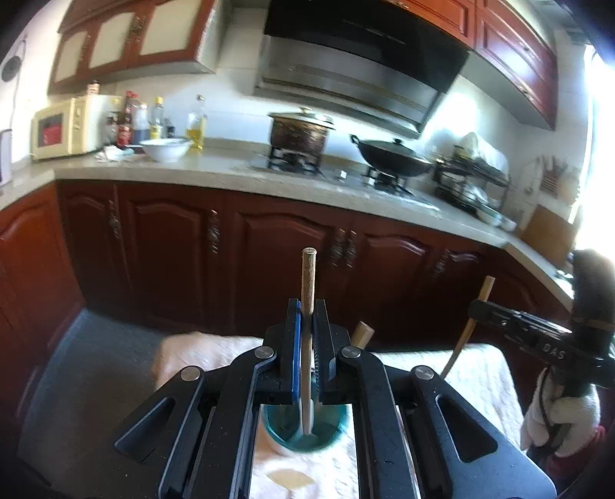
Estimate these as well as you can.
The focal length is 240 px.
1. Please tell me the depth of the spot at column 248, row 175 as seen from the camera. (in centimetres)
61.2 cm
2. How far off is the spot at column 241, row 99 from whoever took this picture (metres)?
0.958 m
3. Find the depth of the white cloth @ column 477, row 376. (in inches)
17.0 in
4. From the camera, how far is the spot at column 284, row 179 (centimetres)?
64.4 cm
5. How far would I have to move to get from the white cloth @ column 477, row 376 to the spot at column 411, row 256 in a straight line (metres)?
0.489 m
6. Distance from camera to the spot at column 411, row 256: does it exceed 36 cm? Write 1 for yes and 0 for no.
1
